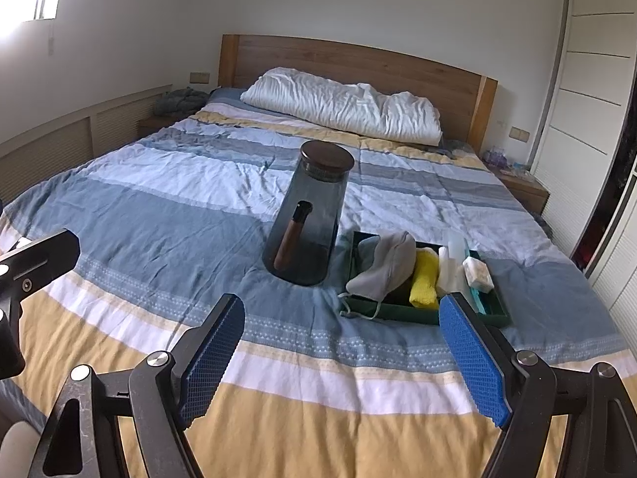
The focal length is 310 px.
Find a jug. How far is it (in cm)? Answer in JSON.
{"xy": [310, 218], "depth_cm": 49.2}
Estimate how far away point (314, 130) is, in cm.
153.3
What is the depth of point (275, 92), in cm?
151.4
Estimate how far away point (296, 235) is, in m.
0.47
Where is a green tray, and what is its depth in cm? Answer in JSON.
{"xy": [495, 313], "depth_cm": 52.3}
